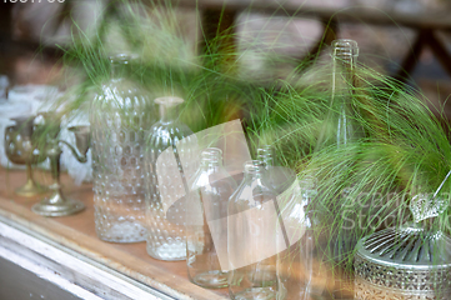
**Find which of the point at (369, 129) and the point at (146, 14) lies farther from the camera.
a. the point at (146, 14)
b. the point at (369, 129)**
a.

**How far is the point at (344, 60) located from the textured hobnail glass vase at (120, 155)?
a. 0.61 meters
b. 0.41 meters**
b.

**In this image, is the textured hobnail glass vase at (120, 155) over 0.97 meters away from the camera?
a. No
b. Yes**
b.

